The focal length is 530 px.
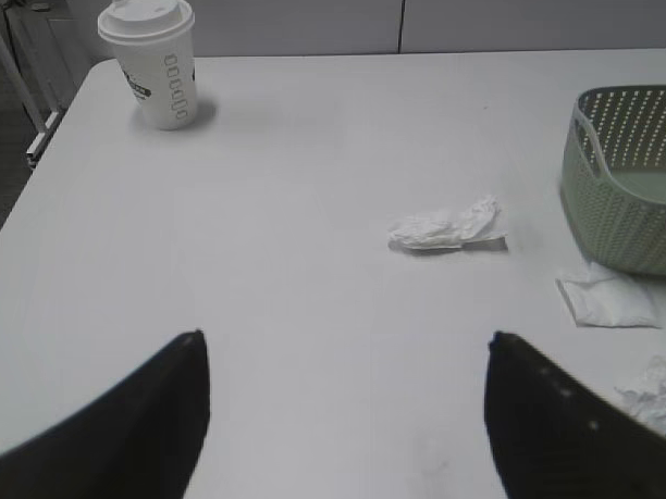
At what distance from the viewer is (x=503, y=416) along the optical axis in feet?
0.357

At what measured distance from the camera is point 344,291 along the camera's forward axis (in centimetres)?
43.0

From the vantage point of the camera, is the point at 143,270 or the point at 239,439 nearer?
the point at 239,439

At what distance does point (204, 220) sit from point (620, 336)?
0.352 meters

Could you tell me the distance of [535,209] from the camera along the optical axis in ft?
1.638

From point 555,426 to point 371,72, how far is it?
626mm

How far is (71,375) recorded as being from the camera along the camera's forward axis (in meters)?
0.380

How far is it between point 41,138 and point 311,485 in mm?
1648

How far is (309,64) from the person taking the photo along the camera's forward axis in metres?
0.671

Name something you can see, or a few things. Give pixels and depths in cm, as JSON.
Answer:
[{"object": "white lidded paper cup", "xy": [151, 57], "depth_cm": 50.0}]

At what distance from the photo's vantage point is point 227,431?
1.156 feet

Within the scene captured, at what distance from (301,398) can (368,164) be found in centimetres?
26.1

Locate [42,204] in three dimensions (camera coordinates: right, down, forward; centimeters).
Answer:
(-26.6, -4.1, 49.6)

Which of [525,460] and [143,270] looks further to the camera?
[143,270]

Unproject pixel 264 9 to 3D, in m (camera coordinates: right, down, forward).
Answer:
(-0.081, -0.287, 0.633)

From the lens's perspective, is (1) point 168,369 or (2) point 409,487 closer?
(1) point 168,369

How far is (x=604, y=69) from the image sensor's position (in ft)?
2.204

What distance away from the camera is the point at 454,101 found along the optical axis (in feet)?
2.025
